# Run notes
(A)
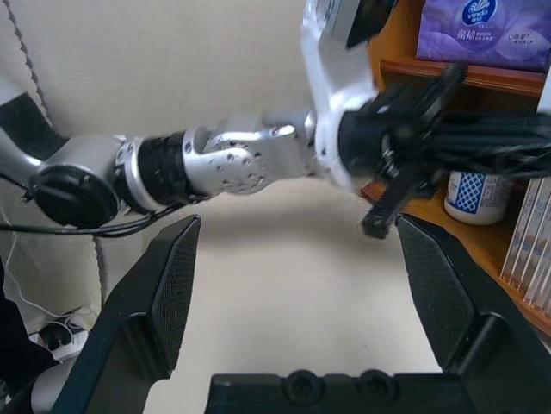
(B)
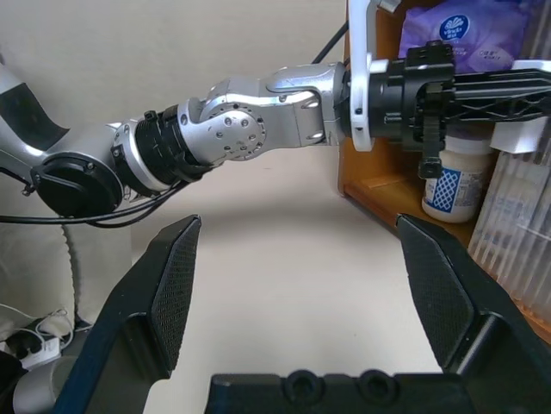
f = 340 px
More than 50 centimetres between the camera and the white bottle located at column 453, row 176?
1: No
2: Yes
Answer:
1: No
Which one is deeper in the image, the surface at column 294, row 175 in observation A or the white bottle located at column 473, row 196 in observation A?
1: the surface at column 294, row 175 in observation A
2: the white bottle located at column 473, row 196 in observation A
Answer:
2: the white bottle located at column 473, row 196 in observation A
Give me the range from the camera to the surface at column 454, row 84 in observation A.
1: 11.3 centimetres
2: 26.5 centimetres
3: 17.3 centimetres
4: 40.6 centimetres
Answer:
3: 17.3 centimetres
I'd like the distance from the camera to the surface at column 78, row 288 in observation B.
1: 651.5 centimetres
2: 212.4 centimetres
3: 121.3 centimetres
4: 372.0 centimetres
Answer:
3: 121.3 centimetres
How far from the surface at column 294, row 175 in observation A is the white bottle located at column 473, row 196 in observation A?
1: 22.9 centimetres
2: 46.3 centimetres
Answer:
1: 22.9 centimetres
